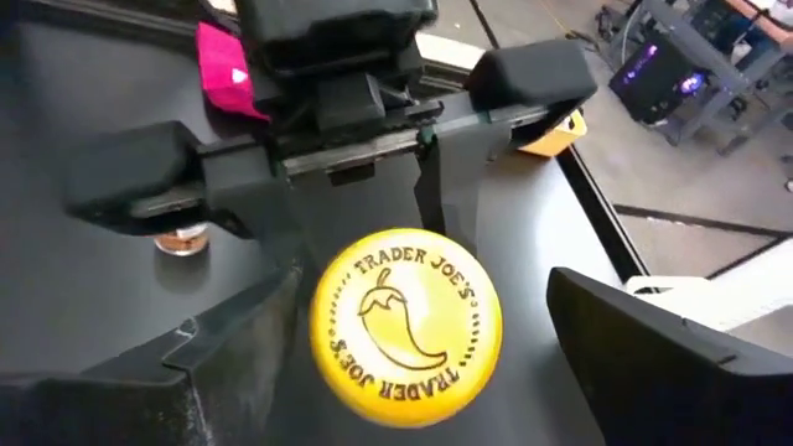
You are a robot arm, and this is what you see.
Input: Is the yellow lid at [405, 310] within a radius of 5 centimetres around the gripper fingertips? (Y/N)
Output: Y
